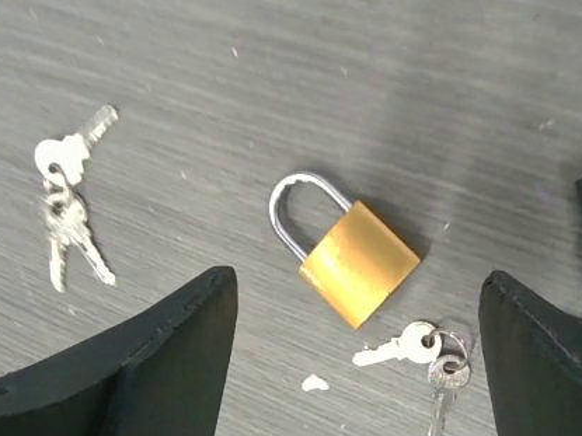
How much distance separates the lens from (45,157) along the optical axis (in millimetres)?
273

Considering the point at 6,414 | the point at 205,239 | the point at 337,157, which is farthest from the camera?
the point at 205,239

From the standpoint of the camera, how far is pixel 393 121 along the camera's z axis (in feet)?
0.69

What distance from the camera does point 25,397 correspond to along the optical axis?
7.6cm

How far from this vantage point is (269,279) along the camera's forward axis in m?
0.24

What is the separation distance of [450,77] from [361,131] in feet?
0.12

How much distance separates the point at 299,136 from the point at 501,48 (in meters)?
0.08

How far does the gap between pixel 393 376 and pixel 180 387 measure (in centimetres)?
13.3

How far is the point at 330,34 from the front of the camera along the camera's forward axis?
0.22 metres

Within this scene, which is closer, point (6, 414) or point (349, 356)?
point (6, 414)

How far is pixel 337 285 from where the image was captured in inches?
8.47

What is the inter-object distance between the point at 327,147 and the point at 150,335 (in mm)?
133

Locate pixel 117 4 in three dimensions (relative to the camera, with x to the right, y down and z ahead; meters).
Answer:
(-0.068, -0.085, 0.250)

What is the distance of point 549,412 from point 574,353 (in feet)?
0.04

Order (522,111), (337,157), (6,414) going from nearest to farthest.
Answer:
(6,414)
(522,111)
(337,157)

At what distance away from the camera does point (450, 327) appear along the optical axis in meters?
0.21

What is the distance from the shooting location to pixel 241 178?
23.8cm

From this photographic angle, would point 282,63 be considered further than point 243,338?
No

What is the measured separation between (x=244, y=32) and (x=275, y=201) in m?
0.06

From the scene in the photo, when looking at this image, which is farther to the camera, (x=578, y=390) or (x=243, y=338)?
(x=243, y=338)

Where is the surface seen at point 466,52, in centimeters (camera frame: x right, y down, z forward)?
(5.9, -5.6, 19.8)

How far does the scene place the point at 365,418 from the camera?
0.762 ft

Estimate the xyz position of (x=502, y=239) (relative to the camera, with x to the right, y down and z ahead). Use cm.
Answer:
(7.3, 0.7, 20.1)
